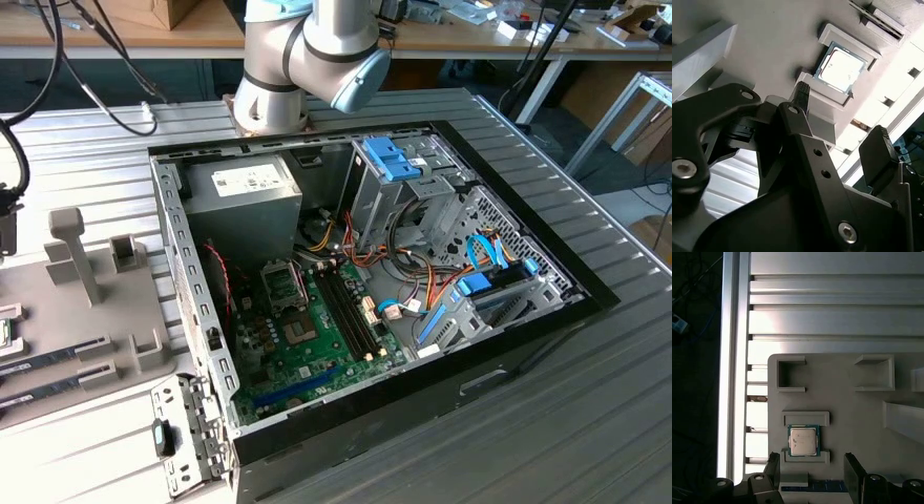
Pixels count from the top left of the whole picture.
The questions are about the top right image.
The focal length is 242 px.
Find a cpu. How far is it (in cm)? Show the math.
Pixel: (840, 67)
Edges: (830, 86), (849, 51)
Size in pixels = √((849 - 830)² + (86 - 51)²) = 40 px
Real size ≈ 3.5 cm
Depth = focal length × real size / size in pixels = 242 × 3.5 / 40 = 21.2 cm
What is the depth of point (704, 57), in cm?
16.6
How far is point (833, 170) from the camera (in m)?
0.088
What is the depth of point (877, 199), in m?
0.099
